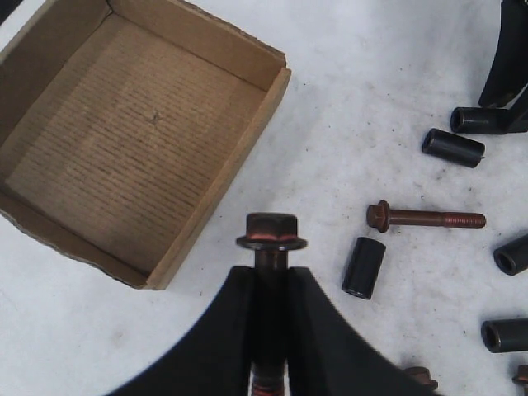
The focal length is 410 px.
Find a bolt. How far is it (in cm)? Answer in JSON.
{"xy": [382, 216], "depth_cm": 24.8}
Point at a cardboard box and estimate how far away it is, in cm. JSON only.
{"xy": [138, 103], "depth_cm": 28.0}
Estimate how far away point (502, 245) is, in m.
0.260
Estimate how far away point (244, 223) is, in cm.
25.9
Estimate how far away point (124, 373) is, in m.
0.232
